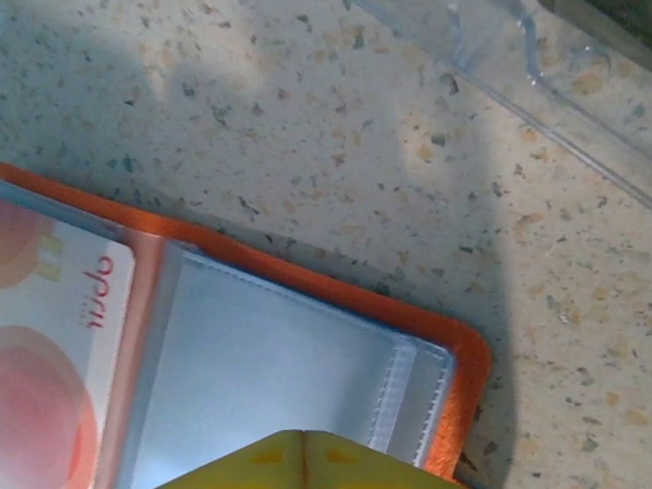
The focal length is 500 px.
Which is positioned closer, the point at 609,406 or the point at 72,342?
the point at 609,406

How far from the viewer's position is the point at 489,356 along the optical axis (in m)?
0.095

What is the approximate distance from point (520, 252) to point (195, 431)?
8.0cm

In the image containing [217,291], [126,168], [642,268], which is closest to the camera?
[642,268]

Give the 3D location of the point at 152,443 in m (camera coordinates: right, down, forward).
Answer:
(-0.042, 0.049, 0.118)

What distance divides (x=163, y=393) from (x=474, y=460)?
71mm

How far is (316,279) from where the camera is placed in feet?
0.354

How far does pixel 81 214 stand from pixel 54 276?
0.019 meters

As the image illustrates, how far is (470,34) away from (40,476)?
15.5cm

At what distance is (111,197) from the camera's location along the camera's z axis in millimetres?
136

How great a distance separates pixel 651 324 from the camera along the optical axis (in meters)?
0.086

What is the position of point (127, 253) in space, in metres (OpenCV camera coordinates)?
(-0.048, 0.002, 0.119)

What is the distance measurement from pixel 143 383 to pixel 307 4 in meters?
0.095

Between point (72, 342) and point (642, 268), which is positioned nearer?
point (642, 268)

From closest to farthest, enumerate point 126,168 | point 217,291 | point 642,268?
point 642,268 → point 217,291 → point 126,168

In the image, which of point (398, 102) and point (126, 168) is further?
point (126, 168)

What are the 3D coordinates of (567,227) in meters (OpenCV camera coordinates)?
(0.042, -0.003, 0.091)

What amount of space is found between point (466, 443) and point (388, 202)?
50 millimetres

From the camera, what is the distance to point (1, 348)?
138 millimetres

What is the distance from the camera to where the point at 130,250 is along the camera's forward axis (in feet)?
0.392

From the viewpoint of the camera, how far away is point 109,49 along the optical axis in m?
0.135

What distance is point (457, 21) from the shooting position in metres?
0.098

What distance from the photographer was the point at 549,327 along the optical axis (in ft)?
0.301
